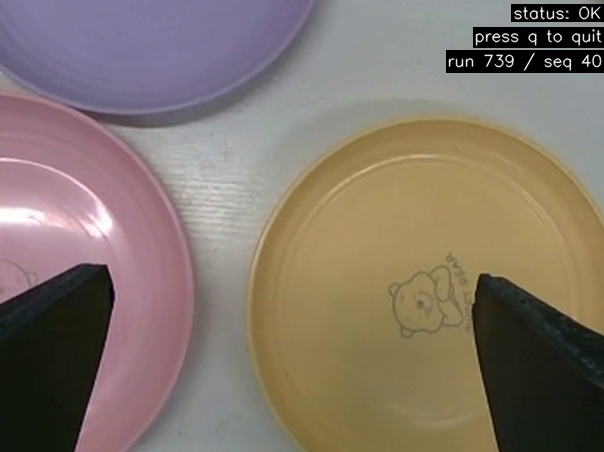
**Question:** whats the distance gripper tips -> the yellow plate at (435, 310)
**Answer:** 0.228 m

